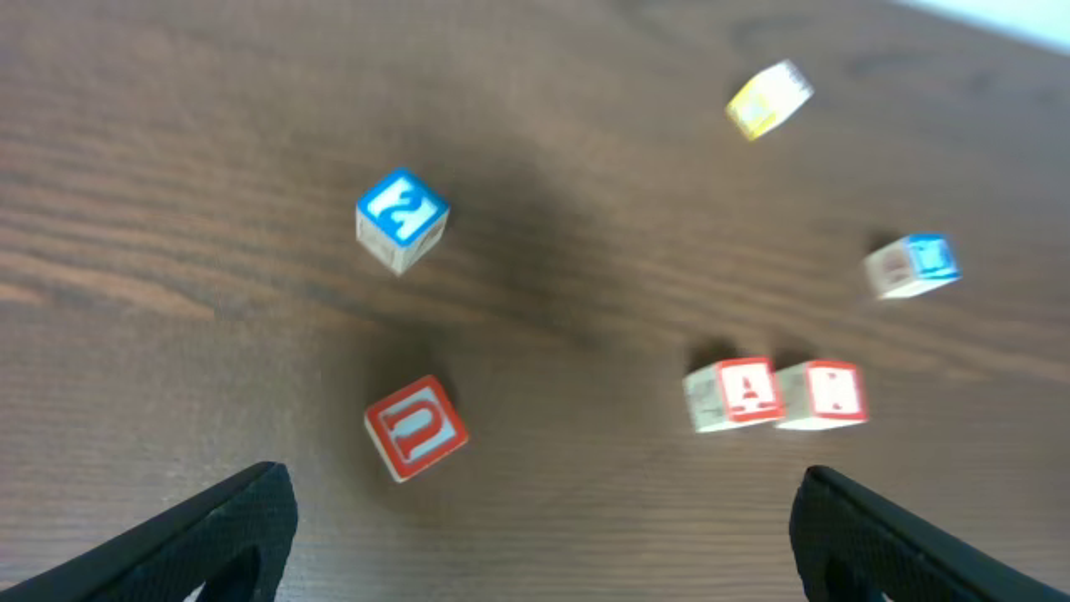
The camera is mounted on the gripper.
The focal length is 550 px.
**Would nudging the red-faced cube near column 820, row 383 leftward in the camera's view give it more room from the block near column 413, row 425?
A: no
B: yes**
A: no

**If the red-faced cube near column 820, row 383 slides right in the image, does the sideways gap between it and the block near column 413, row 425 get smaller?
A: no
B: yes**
A: no

